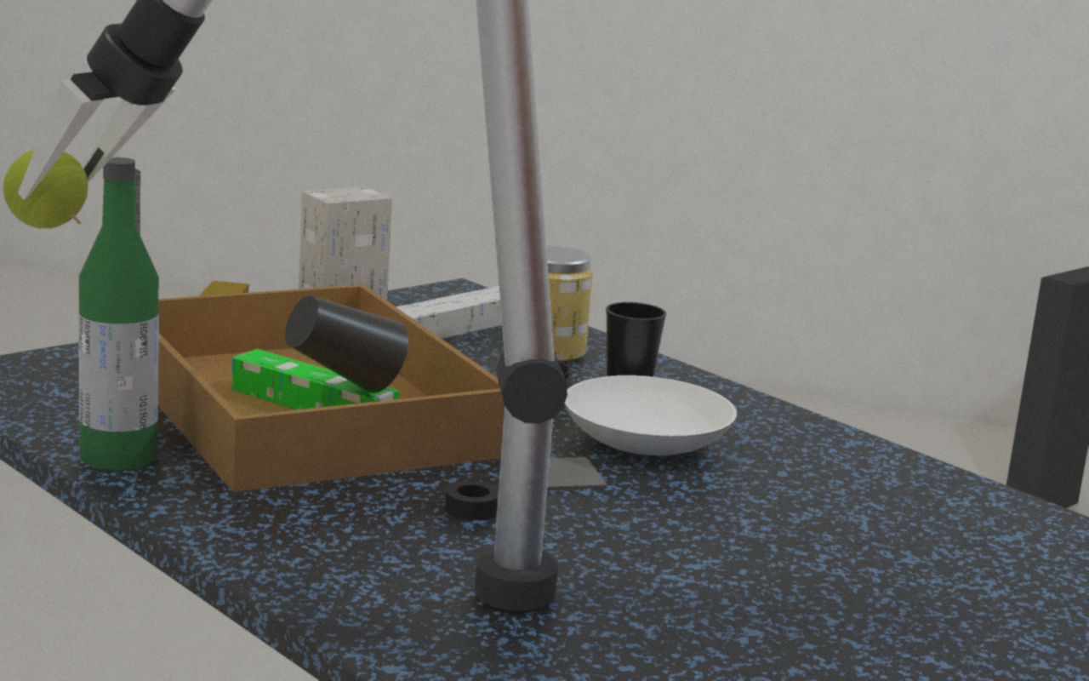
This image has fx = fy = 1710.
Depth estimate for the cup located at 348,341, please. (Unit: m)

1.76 m

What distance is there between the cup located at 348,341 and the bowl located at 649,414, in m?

0.37 m

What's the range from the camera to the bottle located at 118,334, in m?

1.64 m

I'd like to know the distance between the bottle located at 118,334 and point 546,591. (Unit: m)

0.50 m

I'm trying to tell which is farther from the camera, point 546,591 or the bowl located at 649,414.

the bowl located at 649,414

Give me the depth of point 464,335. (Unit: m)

2.18 m

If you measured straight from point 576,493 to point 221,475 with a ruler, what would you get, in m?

0.35 m

